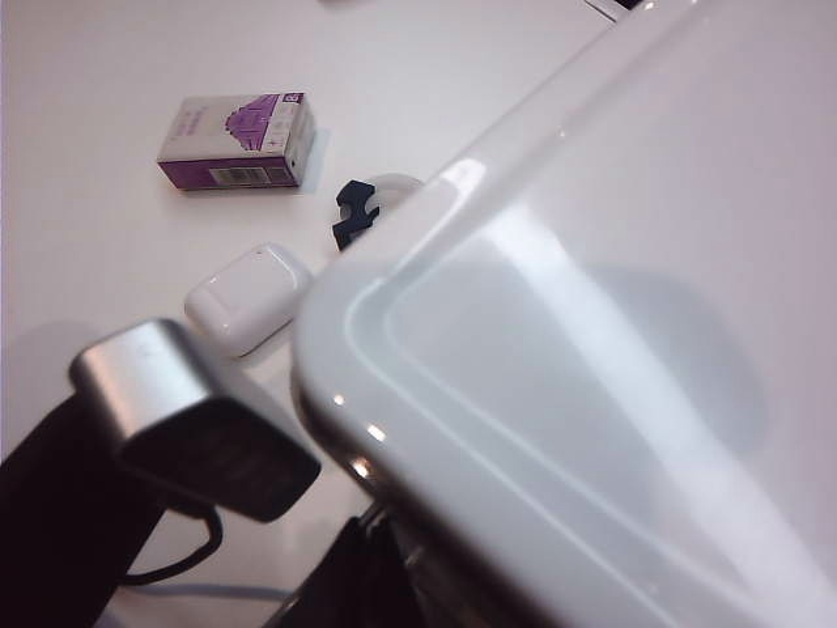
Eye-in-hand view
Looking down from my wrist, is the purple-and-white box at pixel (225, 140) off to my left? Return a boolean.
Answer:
true
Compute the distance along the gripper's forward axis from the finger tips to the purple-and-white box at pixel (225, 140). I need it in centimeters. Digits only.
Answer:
26.2
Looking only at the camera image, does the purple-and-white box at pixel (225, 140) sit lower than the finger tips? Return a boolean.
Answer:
false
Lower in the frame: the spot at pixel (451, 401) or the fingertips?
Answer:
the fingertips
